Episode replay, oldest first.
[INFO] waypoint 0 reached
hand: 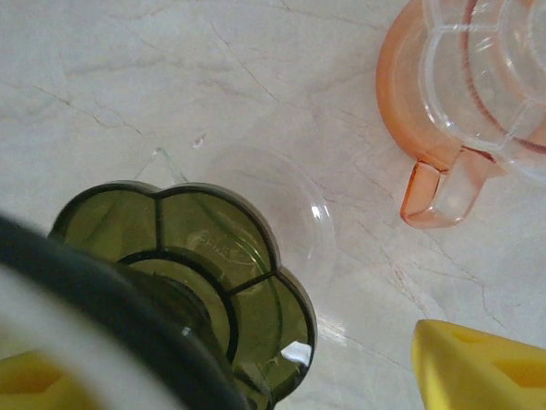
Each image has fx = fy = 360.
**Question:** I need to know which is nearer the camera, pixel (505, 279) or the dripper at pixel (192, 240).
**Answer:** the dripper at pixel (192, 240)

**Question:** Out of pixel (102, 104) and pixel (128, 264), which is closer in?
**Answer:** pixel (128, 264)

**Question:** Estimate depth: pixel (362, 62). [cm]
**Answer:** 20 centimeters

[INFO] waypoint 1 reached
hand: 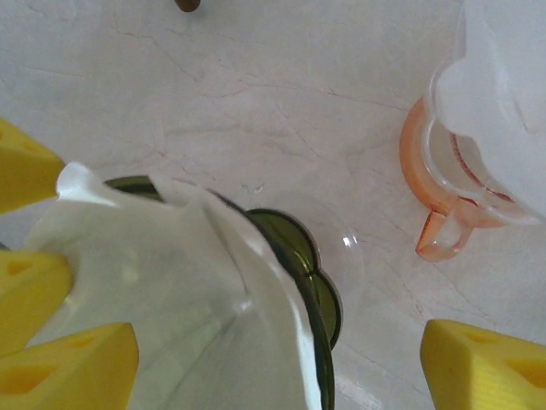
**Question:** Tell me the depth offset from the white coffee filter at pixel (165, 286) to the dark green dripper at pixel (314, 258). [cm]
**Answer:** 4 centimeters

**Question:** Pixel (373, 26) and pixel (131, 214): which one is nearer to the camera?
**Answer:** pixel (131, 214)

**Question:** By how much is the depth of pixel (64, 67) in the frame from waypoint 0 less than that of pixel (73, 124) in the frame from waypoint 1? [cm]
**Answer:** 10 centimeters

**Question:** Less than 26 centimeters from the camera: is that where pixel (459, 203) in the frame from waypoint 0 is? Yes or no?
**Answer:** yes

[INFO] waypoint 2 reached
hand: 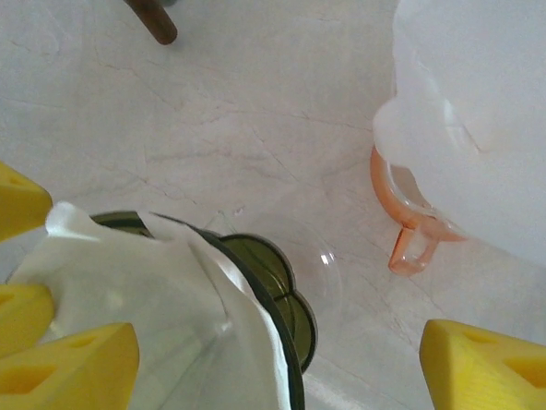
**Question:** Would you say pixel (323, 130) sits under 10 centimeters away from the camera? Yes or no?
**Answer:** no

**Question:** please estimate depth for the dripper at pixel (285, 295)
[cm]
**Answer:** 17 centimeters

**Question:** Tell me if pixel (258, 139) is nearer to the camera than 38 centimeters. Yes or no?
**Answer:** yes

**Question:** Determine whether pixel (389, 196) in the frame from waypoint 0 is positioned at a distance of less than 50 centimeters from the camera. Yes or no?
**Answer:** yes

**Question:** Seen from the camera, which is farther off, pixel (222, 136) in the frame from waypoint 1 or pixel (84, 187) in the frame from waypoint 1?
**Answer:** pixel (222, 136) in the frame from waypoint 1

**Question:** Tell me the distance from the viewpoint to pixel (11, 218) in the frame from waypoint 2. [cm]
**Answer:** 15 centimeters

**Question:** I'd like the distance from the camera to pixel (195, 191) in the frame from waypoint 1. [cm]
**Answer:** 9 centimeters

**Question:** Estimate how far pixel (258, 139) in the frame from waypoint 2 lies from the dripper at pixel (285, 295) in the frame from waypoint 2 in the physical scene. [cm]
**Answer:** 16 centimeters

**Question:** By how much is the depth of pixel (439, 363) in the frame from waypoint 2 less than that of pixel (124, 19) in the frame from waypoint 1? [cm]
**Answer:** 23 centimeters

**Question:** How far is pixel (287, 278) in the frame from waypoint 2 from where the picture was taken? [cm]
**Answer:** 17 centimeters

